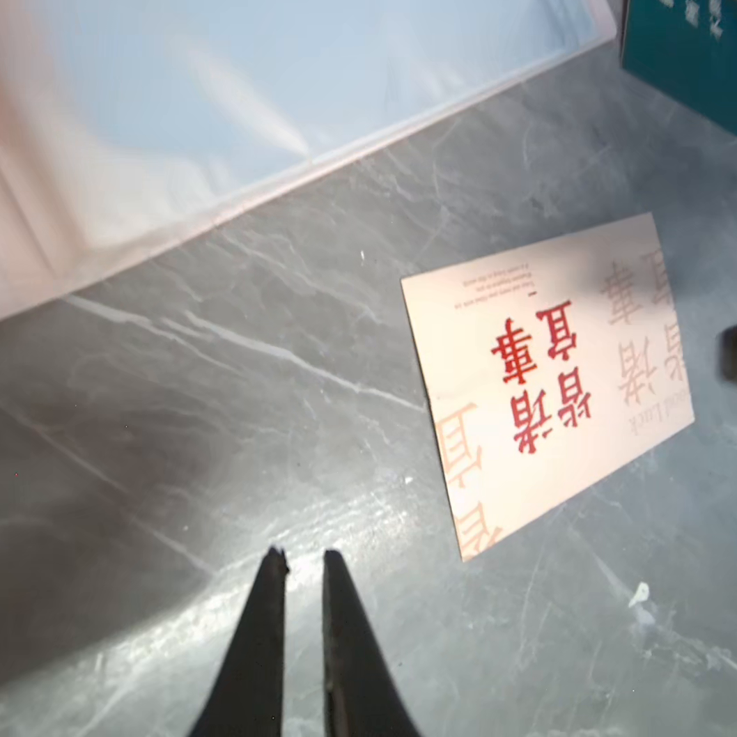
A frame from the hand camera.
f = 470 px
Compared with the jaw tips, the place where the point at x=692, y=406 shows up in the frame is higher.
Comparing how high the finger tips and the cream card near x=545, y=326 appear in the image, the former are lower.
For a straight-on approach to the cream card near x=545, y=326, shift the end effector 9.3 cm right and 0.2 cm up.
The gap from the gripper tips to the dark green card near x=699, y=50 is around 29.8 cm.
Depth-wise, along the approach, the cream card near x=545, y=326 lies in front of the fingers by 9.7 cm.
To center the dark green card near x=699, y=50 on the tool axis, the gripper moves 19.8 cm right and 9.2 cm up.
